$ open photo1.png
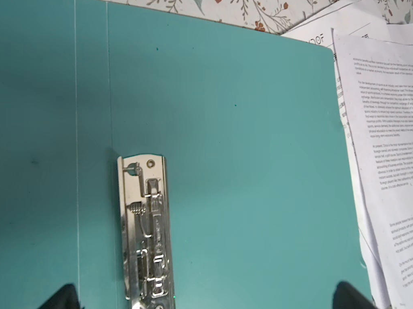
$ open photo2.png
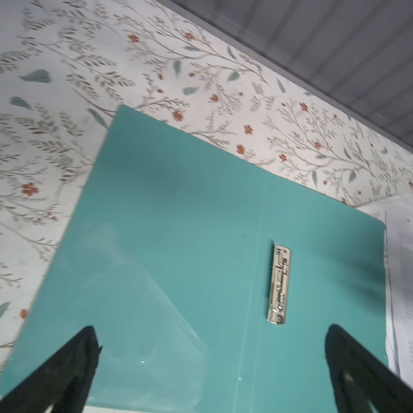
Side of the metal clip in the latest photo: right.
